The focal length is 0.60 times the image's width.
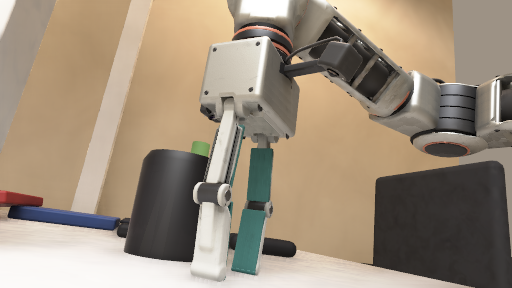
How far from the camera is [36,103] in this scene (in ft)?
3.87

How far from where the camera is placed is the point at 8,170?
1105 millimetres

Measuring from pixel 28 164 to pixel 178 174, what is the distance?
3.594 feet

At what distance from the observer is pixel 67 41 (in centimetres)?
126.3

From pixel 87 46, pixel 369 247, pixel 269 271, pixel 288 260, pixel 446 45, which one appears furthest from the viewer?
pixel 446 45

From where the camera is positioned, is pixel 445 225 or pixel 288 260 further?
pixel 445 225

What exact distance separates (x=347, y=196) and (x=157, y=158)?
1.41 meters

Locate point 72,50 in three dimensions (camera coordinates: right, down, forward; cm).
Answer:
(-74.0, -37.7, 126.3)

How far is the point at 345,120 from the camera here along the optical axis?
1.69m

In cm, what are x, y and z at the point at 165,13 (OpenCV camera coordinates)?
(-41.7, -60.1, 144.2)

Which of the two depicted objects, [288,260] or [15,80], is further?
[288,260]

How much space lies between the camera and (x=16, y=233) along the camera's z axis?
0.35m

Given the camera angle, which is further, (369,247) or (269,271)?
(369,247)

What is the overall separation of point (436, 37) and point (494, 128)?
2.07 metres

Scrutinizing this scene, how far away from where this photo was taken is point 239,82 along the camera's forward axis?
10.07 inches

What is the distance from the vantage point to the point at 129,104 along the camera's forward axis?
4.267ft

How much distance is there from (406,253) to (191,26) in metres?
1.29

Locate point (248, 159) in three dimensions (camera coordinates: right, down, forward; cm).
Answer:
(-3.5, 7.1, 144.2)

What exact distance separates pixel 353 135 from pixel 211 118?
148.6 cm

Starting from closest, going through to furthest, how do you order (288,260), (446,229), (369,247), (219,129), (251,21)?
(219,129) → (251,21) → (288,260) → (446,229) → (369,247)

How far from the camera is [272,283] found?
253mm

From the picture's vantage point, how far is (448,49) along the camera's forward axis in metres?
2.14

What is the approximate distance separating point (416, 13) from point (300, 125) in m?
1.26
